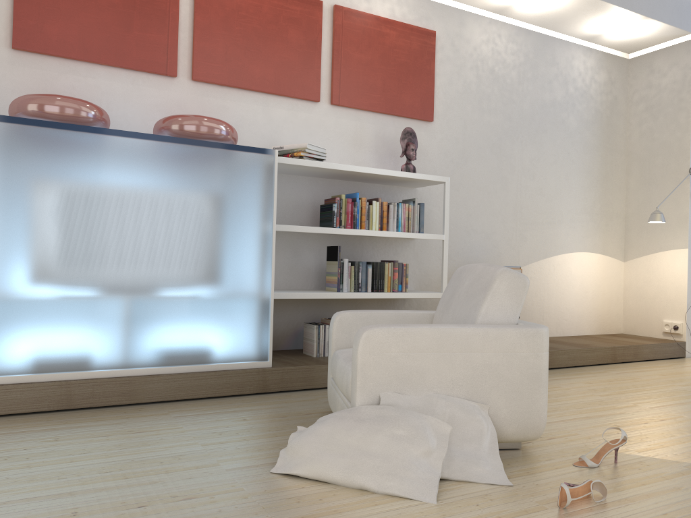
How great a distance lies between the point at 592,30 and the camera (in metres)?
5.95

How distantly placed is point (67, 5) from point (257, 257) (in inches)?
79.6

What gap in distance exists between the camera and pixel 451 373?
2.59 metres

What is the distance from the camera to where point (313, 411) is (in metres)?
3.37

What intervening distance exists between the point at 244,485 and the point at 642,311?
17.8 feet

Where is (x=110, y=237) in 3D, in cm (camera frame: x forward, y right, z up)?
(335, -132, 12)

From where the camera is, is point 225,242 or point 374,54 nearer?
point 225,242

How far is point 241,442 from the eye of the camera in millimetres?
2768

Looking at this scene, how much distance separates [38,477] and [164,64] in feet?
9.37

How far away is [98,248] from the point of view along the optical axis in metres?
3.32

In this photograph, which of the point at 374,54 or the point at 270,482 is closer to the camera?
the point at 270,482

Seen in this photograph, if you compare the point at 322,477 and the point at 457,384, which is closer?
the point at 322,477

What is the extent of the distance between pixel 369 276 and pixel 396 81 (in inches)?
68.3

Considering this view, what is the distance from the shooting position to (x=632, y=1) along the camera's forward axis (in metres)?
5.50

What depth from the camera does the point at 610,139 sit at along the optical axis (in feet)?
21.1

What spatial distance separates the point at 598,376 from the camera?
15.7 ft

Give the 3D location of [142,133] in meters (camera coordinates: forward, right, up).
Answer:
(3.43, -1.17, 0.72)

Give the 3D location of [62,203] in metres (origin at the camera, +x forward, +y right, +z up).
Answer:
(3.23, -1.53, 0.30)

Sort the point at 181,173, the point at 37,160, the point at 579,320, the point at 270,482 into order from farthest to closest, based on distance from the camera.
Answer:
1. the point at 579,320
2. the point at 181,173
3. the point at 37,160
4. the point at 270,482

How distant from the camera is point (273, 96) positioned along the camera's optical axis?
14.9 ft

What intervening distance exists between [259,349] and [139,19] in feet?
7.75

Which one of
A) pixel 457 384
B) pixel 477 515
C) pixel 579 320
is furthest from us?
pixel 579 320

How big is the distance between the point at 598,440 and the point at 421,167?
2887 millimetres
